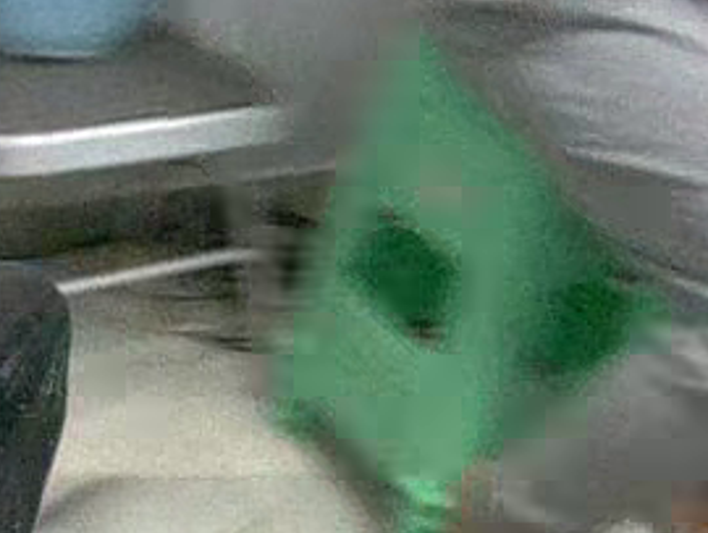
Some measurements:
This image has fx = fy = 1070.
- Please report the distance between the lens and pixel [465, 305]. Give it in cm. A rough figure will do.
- Roughly 100 centimetres from the viewpoint.
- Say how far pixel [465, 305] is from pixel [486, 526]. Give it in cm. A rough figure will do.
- Approximately 20 centimetres.
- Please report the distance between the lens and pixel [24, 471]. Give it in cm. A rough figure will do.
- Its depth is about 9 centimetres.
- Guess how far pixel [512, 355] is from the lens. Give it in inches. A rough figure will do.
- I'd say 39 inches.
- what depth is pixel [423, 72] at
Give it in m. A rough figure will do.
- Roughly 1.02 metres.
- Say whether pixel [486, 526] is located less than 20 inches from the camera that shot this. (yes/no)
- No.
